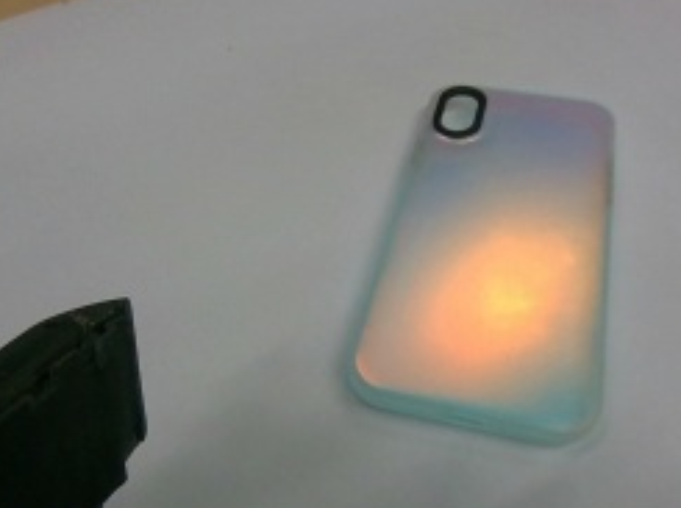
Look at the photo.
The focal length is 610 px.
Q: Is it true that the frosted phone case seen at (476,356) is anywhere but the left half of the image?
A: yes
Q: Using clock directions with 12 straight ahead, is the frosted phone case seen at (476,356) nearer 9 o'clock or 3 o'clock for someone behind the camera facing the same way?
A: 3 o'clock
